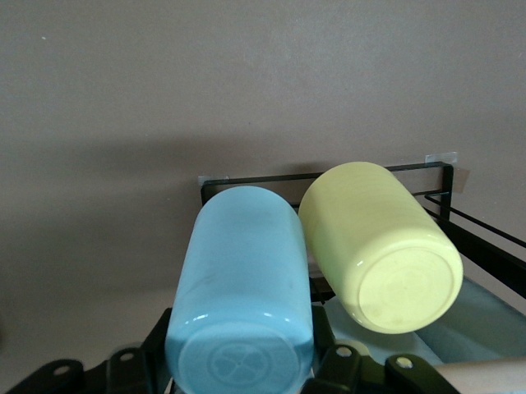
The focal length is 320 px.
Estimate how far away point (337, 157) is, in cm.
29.0
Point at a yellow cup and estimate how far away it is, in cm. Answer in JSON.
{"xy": [377, 241], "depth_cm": 13.5}
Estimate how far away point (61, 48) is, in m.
0.246
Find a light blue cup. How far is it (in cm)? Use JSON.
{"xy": [239, 295], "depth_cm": 11.8}
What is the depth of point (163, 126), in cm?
27.0
